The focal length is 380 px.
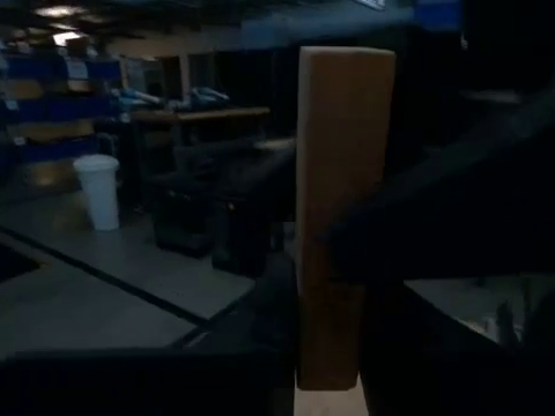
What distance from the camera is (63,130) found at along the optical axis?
4.331m

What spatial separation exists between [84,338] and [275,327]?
7.458 ft

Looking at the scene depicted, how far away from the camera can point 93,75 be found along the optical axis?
175.51 inches

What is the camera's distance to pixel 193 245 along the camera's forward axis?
2906mm

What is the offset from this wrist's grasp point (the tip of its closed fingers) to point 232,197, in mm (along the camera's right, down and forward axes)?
(-311, -94, 2444)

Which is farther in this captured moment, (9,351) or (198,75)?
(198,75)

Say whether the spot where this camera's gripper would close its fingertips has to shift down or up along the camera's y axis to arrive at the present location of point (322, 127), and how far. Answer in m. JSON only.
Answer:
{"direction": "up", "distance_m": 0.034}

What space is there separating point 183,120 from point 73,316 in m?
1.927

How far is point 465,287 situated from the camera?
231.7 cm

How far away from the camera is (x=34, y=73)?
415.2 centimetres

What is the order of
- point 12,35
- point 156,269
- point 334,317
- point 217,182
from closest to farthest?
point 334,317
point 156,269
point 217,182
point 12,35

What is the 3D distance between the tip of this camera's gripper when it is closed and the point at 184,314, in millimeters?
2214

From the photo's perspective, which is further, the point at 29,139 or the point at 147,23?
the point at 147,23

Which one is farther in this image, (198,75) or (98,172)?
(198,75)

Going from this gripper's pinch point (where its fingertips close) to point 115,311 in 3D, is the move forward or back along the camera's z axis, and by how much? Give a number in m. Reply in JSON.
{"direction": "forward", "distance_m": 2.116}

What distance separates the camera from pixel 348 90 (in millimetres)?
64

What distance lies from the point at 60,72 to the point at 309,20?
299.9 cm

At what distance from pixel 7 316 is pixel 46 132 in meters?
2.731

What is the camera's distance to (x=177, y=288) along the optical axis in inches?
97.26

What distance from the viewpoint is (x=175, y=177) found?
10.572ft

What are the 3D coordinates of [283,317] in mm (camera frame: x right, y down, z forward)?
(1, 20, 69)

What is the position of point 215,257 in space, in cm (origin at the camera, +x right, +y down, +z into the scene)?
(-44.7, 36.0, 276.0)

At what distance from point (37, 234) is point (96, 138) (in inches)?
41.70

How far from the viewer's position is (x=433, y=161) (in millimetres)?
66

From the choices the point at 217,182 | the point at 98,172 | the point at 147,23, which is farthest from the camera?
the point at 147,23

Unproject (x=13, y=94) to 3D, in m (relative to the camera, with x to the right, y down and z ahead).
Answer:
(-2.807, -1.213, 4.093)

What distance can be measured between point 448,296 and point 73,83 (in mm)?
4405
